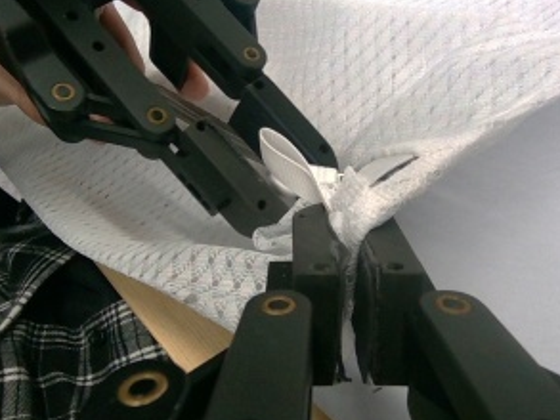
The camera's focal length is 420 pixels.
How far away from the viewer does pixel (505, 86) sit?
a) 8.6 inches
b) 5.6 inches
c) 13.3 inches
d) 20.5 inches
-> b
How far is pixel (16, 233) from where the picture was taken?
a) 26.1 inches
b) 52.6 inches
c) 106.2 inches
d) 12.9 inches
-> d
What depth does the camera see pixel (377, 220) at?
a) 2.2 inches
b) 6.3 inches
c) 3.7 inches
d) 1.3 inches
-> c
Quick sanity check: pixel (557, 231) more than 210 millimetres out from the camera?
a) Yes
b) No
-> b
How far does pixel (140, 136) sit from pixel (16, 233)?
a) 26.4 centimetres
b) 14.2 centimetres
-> a
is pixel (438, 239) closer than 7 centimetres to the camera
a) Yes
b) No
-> b
